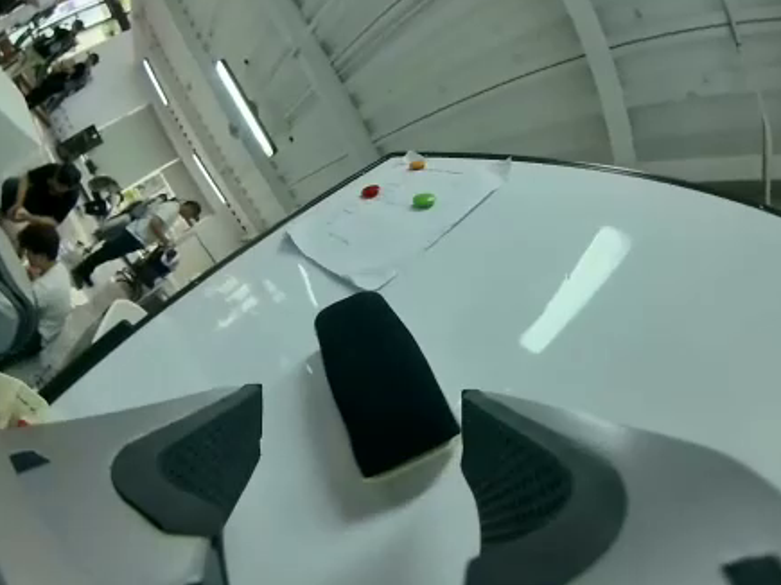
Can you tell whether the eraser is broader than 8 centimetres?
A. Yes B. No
B
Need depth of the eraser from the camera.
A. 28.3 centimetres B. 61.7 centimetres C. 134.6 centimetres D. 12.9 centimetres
D
